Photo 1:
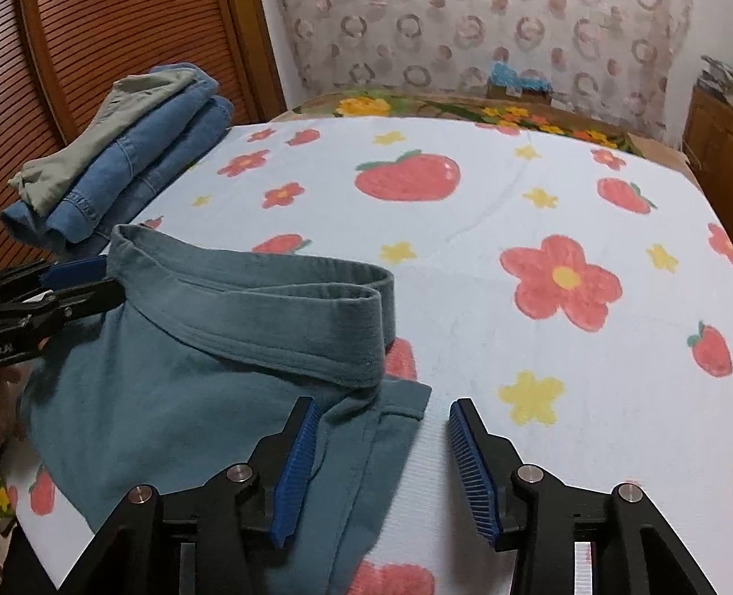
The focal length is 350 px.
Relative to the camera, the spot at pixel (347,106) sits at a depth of 47.6 in.
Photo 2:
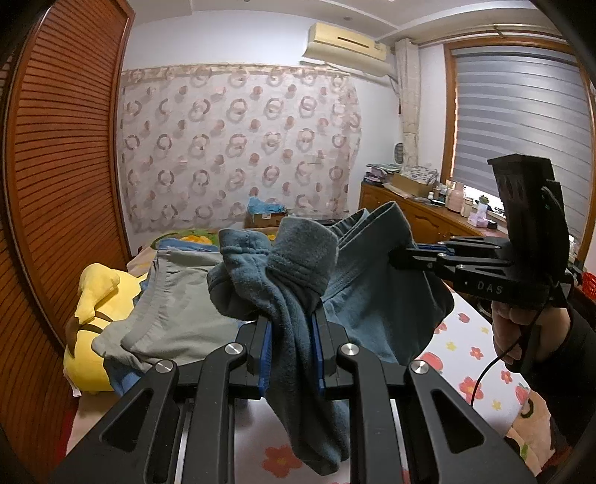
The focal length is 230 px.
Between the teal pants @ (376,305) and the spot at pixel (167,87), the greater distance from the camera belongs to the spot at pixel (167,87).
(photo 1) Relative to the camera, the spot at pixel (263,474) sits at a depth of 3.2 in.
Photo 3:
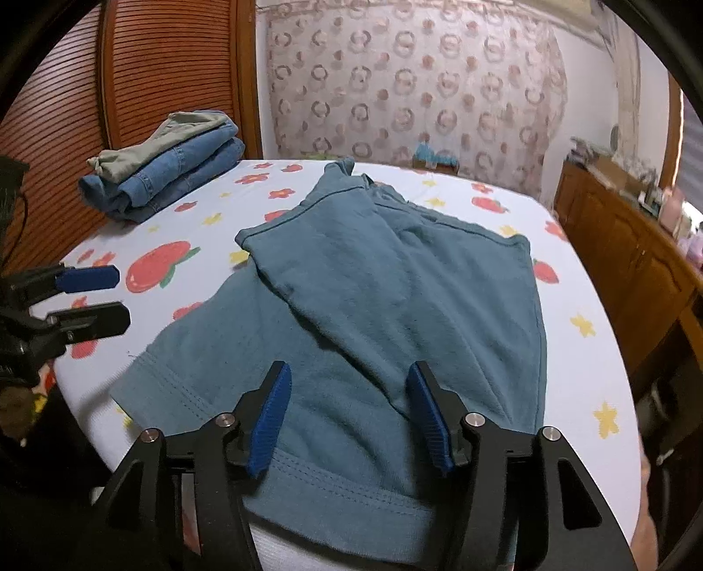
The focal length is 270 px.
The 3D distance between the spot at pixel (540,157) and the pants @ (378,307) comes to 91.7 in.
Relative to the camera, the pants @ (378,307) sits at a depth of 6.6 in.
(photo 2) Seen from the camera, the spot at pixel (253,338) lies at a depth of 3.3 in.
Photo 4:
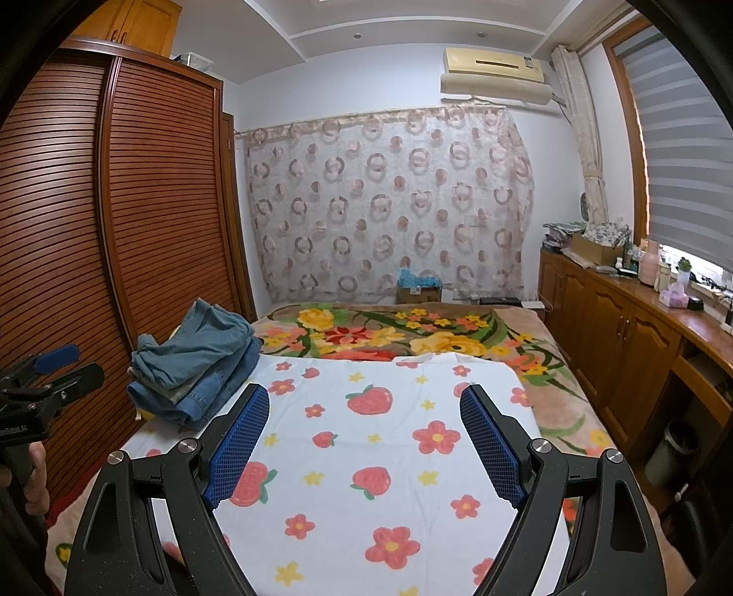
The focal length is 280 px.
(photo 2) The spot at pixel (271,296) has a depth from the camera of 3.9 in.
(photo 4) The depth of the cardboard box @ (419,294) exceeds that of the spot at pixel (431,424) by 65.5 in.
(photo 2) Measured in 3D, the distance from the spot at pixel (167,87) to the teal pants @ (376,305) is 87.8 in.
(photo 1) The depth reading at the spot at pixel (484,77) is 65.2 in.
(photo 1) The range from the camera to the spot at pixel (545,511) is 2.5 in.
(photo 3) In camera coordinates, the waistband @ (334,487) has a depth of 3.9 in.
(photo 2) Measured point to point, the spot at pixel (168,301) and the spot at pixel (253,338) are 8.6 in apart.
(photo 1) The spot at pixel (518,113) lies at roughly 45.2 in from the camera.
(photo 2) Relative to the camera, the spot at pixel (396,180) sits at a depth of 76.9 in.
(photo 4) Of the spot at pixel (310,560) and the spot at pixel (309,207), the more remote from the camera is the spot at pixel (309,207).
